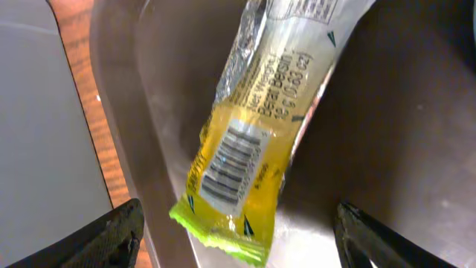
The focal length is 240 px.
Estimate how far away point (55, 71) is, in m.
0.14
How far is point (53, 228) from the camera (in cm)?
11.8
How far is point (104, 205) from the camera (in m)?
0.14
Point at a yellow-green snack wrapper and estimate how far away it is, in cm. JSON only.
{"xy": [294, 32], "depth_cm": 7.6}
